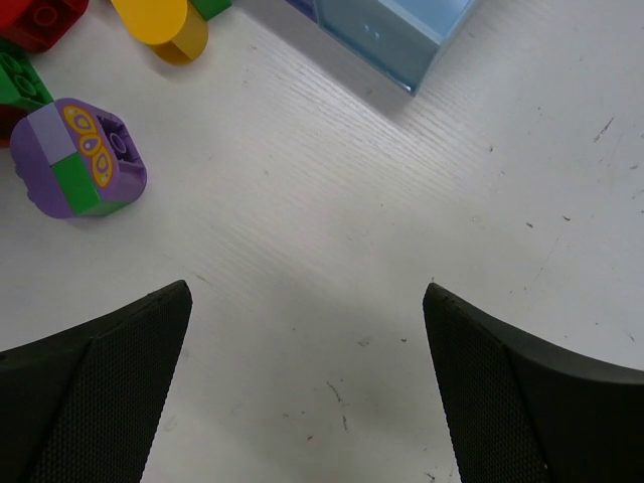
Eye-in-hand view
In this gripper-camera view, which is closer to the fingertips: the end light blue bin at column 392, row 25 or the yellow brick at column 161, row 25? Answer: end light blue bin
Along the image's horizontal axis, which side of the purple chunk at column 87, row 157 do the jaws fall on? Answer: right
To drag the end light blue bin at column 392, row 25 across to the purple chunk at column 87, row 157, does it go up or down in the image? Answer: down
Along the gripper's pointing axis, does a displacement of 4 cm bring the fingertips beyond the plane level with the purple chunk at column 87, row 157? Answer: No.
